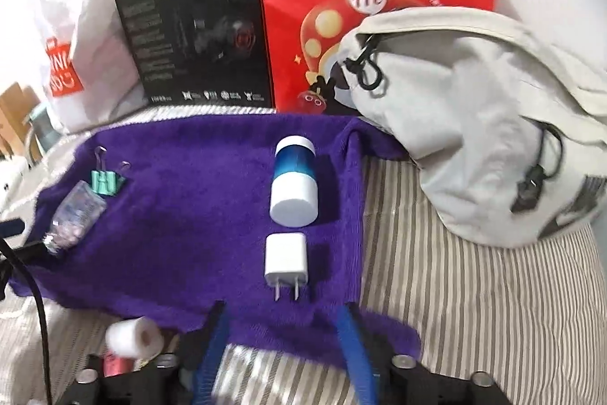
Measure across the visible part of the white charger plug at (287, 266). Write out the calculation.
Real size ≈ 2.7 cm
Opposite edges: (265, 267), (307, 266)
Apparent size = √((307 − 265)² + (267 − 266)²) = 42 px
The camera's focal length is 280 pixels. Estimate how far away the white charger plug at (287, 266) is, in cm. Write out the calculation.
Distance from the camera = focal length × real size ÷ apparent size = 280 × 2.7 ÷ 42 = 18.0 cm
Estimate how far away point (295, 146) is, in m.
0.223
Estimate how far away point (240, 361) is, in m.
0.170
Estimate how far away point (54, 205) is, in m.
0.232
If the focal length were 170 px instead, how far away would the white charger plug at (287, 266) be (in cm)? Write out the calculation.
Distance from the camera = focal length × real size ÷ apparent size = 170 × 2.7 ÷ 42 = 10.9 cm
